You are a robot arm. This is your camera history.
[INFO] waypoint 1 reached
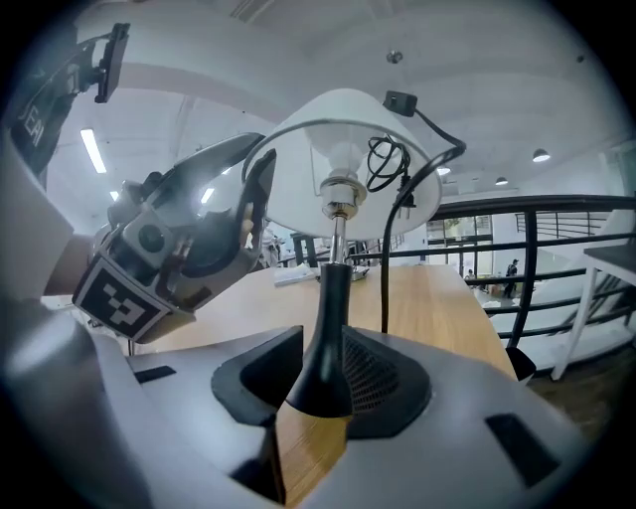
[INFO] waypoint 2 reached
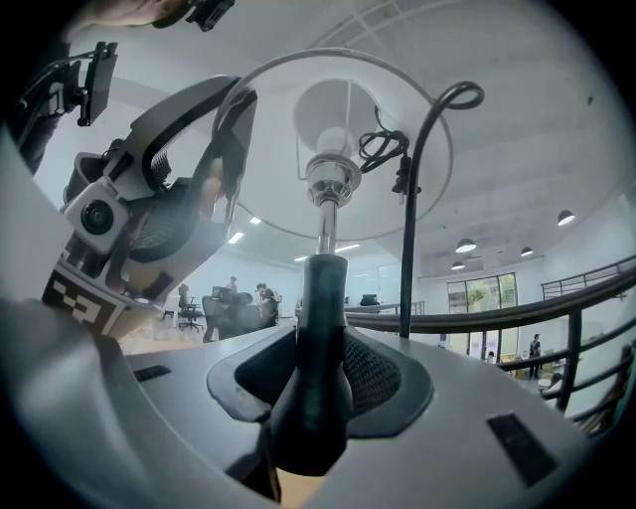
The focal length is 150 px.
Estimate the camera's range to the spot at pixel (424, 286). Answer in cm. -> 640.0
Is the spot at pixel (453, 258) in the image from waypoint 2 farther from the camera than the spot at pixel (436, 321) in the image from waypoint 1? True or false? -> true
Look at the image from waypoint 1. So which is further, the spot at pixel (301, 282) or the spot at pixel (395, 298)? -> spot at pixel (301, 282)
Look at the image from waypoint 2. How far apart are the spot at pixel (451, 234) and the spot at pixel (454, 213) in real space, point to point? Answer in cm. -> 111.2
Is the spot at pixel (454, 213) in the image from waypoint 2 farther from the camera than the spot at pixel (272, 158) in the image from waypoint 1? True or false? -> true
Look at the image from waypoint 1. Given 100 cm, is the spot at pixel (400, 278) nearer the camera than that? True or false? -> true
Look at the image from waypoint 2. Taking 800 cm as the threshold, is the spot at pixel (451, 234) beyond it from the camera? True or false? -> false
